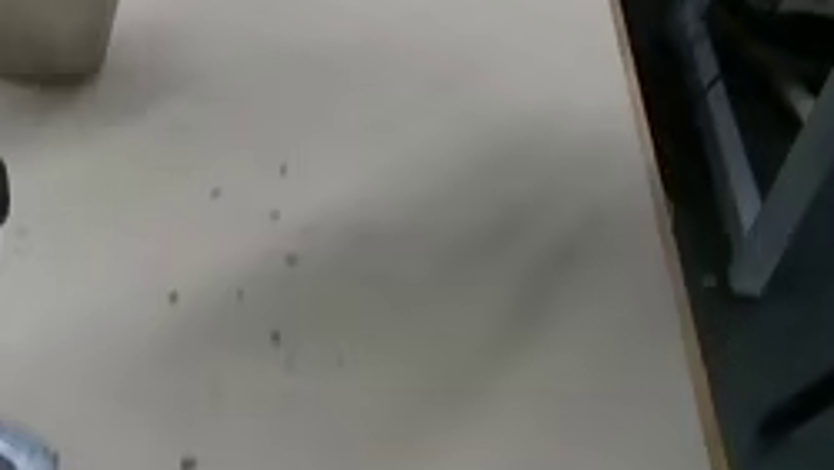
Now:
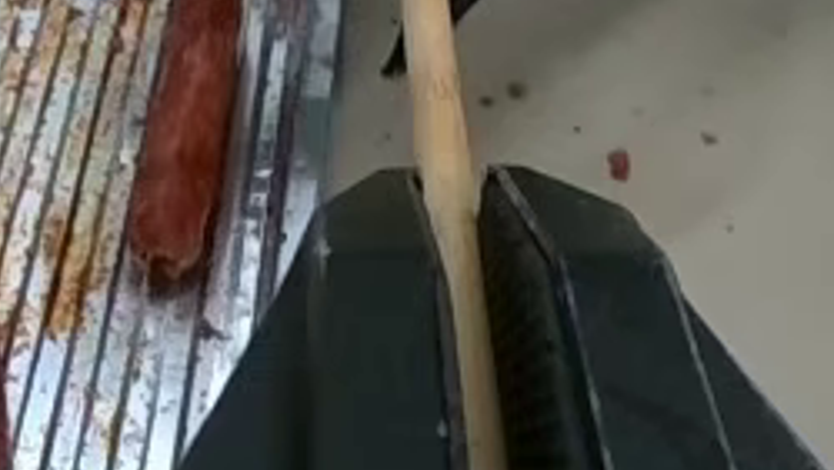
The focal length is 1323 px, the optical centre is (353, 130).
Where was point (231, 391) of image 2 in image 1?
on the gripper
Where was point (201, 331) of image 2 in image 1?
out of view
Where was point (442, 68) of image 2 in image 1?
moved
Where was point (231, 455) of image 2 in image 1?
on the gripper
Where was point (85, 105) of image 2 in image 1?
out of view
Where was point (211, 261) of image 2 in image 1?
out of view
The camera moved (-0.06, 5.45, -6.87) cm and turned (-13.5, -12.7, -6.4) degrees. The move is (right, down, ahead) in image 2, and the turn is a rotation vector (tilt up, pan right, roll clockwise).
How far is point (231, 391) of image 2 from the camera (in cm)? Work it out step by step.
Same point in image 1: it moves with the camera, so can't triangulate
Depth by eye ≈ 7.3 cm
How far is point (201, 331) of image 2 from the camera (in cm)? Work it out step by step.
Same point in image 1: out of view, so can't triangulate
Depth by eye ≈ 27.6 cm
